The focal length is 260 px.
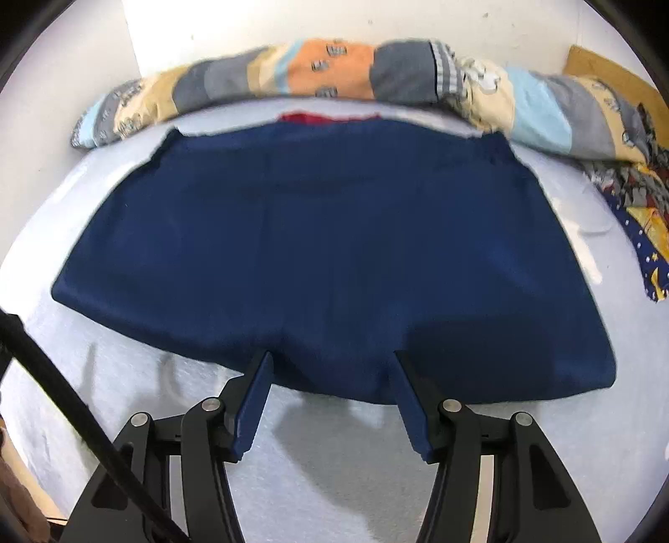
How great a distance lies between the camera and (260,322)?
14.0cm

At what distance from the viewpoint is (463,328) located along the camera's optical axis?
5.24 inches

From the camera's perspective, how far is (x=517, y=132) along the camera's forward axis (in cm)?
31.1

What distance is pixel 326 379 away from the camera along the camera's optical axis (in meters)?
0.131

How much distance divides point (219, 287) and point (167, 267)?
0.197 ft

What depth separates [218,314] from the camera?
14.7 centimetres

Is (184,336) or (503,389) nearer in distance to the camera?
(503,389)

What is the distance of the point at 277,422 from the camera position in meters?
0.127

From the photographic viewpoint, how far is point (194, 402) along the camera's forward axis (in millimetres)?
134

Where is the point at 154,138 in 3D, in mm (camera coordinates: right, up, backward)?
(-414, 351, -417)

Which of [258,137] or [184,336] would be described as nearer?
[184,336]

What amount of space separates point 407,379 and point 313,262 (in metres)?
0.093

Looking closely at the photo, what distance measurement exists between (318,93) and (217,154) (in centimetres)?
27.9

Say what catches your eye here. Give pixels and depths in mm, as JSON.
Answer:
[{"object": "navy blue garment", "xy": [326, 250], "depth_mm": 162}, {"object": "rolled patchwork quilt", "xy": [334, 70], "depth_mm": 349}]

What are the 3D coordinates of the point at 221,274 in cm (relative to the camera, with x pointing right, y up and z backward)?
(-7.3, 0.9, -16.2)

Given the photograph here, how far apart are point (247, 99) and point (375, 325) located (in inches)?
22.70

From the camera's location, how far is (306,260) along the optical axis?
0.521ft

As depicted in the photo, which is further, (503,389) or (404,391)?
(503,389)
